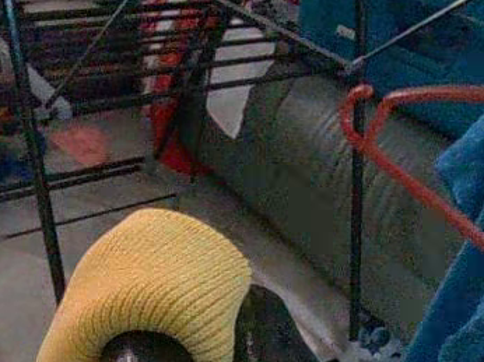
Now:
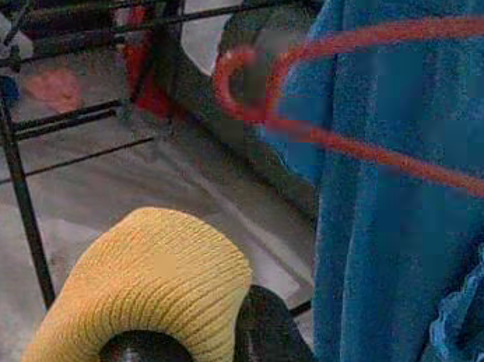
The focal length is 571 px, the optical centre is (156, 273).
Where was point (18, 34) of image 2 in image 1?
[60, 98]
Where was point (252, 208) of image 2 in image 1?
[272, 267]
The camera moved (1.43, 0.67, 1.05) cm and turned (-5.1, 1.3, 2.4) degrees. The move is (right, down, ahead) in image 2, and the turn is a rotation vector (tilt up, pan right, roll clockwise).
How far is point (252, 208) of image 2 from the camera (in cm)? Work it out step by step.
Same point in image 1: (272, 267)
Lens distortion: small
Without the rotation = (272, 267) rotated by (5.1, -1.3, -2.4) degrees = (258, 212)
Shift in x = 258 − 252 = 6 px, too small to triangulate
Depth ≈ 119.6 cm
